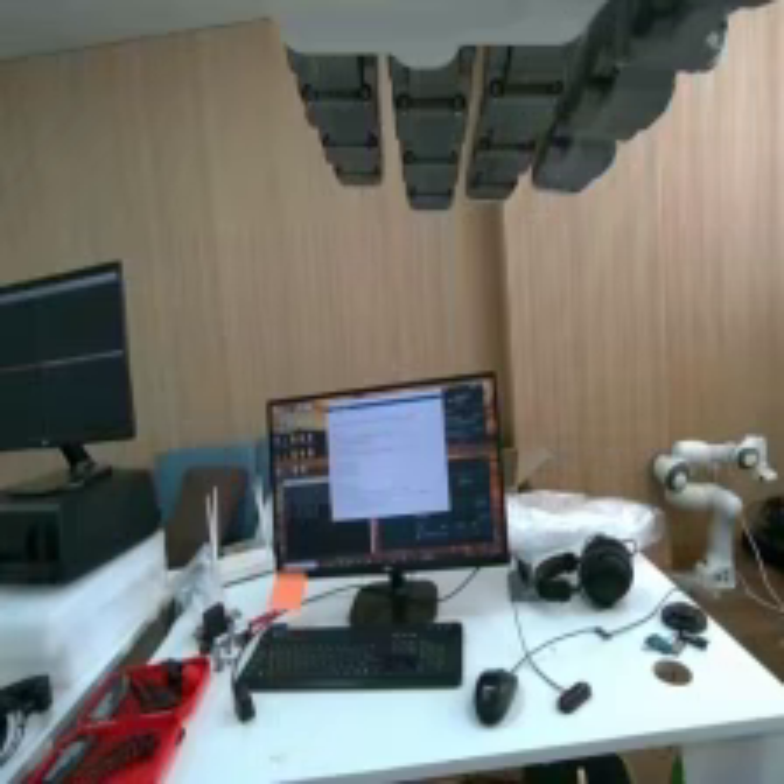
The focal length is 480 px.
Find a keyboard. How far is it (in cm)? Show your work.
Pixel: (383, 656)
Edge pixels: (249, 659), (459, 655)
Apparent size = sqrt((459 - 249)**2 + (659 - 655)**2) = 210 px
Actual size ~ 43.1 cm
Distance = focal length * actual size / apparent size = 480 * 43.1 / 210 = 98.5 cm
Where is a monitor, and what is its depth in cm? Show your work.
Pixel: (390, 481)
Edge pixels: (276, 508), (503, 493)
Apparent size = sqrt((503 - 276)**2 + (508 - 493)**2) = 227 px
Actual size ~ 52.8 cm
Distance = focal length * actual size / apparent size = 480 * 52.8 / 227 = 111.6 cm
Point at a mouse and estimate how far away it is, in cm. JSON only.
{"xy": [495, 691], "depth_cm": 79.3}
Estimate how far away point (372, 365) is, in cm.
276.5
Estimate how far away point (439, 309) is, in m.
2.750
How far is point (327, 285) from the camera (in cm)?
273.9
